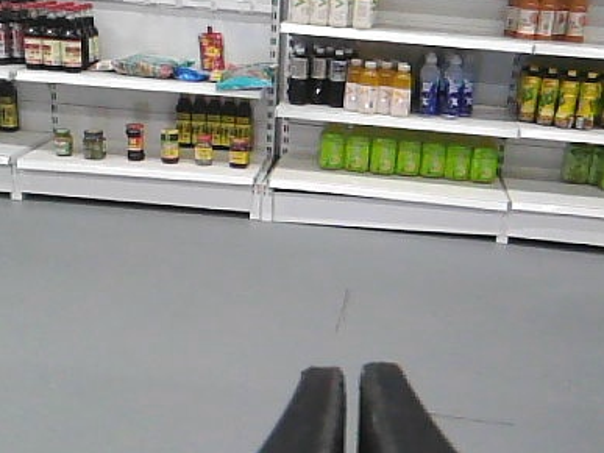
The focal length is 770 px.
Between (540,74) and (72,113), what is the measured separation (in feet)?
6.087

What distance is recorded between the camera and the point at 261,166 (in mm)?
3014

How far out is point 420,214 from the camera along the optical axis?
2.833 metres

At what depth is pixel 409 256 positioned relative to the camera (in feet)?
8.731

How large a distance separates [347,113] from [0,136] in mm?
1427

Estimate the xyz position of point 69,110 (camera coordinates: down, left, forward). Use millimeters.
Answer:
(-472, 940, 3220)

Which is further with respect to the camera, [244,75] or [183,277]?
[244,75]

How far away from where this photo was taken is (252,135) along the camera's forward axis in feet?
10.054

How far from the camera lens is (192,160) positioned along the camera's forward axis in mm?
3043

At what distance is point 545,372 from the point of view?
1.991m

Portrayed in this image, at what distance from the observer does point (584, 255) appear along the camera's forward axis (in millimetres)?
2762

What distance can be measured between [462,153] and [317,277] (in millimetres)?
849

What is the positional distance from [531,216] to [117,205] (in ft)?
5.072

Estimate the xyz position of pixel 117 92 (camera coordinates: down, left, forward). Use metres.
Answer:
(-0.536, 0.736, 3.166)

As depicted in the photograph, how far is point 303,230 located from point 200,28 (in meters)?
0.918

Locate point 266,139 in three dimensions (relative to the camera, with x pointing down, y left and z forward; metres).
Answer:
(-0.351, 0.145, 3.145)

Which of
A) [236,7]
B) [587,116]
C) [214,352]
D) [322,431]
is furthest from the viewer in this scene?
[236,7]

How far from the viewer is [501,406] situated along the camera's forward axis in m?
1.836

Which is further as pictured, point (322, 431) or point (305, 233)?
point (305, 233)

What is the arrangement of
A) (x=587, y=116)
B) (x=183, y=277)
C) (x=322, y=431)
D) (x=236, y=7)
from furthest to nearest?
(x=236, y=7), (x=587, y=116), (x=183, y=277), (x=322, y=431)

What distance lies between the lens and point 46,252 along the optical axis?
255.6 centimetres

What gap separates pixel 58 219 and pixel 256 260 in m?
0.770
